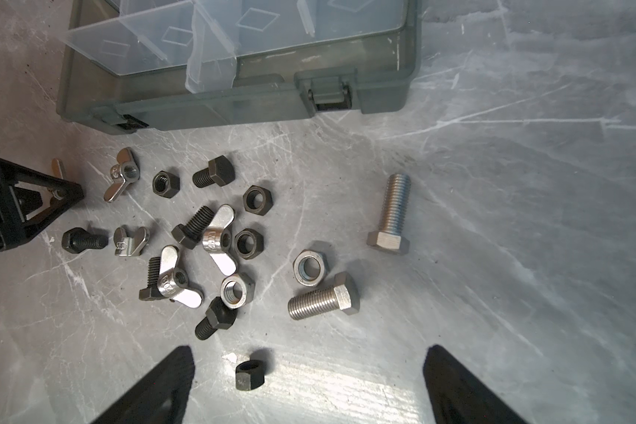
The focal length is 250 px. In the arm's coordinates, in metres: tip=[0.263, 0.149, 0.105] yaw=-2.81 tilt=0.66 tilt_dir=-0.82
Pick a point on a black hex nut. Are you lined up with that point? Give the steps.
Black hex nut: at (250, 374)
Spot straight below the gripper: (339, 312)
Offset right in the picture ≈ -0.064 m
Offset up in the picture ≈ -0.044 m
Picture right, in the arm's axes = (cos(yaw), sin(yaw)) = (cos(-2.81), sin(-2.81)) = (-0.946, -0.326)
Picture up, in the arm's axes = (-sin(yaw), cos(yaw)) = (0.326, -0.946)
Move = offset right * picture right + offset up * picture up = -0.064 * (-0.946, -0.326) + (-0.044) * (0.326, -0.946) = (0.046, 0.062) m
Target = tip + move = (0.263, 0.149) + (0.046, 0.062) = (0.309, 0.211) m
Length of the move = sqrt(0.046^2 + 0.062^2) = 0.077 m
Lined up (within 0.02 m)? 0.077 >= 0.02, so no
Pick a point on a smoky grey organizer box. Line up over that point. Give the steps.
Smoky grey organizer box: at (248, 104)
Spot straight below the gripper: (339, 312)
Offset right in the picture ≈ -0.060 m
Offset up in the picture ≈ 0.135 m
Picture right, in the arm's axes = (cos(yaw), sin(yaw)) = (cos(-2.81), sin(-2.81)) = (-0.946, -0.326)
Picture up, in the arm's axes = (-sin(yaw), cos(yaw)) = (0.326, -0.946)
Move = offset right * picture right + offset up * picture up = -0.060 * (-0.946, -0.326) + 0.135 * (0.326, -0.946) = (0.101, -0.108) m
Target = tip + move = (0.263, 0.149) + (0.101, -0.108) = (0.364, 0.041) m
Length of the move = sqrt(0.101^2 + (-0.108)^2) = 0.148 m
Lined up before the move (within 0.02 m)? 0.148 >= 0.02, so no
